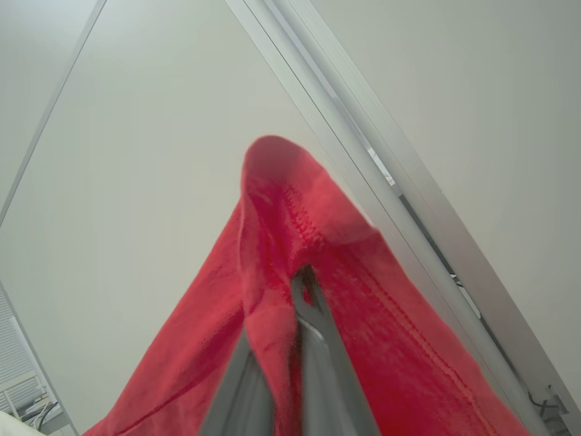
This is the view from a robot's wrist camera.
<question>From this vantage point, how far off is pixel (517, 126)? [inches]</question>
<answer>8.7 inches</answer>
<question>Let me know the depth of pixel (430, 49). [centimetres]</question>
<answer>23.4 centimetres</answer>
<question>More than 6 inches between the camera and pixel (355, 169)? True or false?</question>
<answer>True</answer>
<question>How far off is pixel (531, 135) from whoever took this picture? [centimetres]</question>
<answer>21.7 centimetres</answer>
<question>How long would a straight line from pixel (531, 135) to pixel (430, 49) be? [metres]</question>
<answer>0.098 metres</answer>
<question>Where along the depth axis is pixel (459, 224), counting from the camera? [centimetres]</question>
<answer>23.9 centimetres</answer>
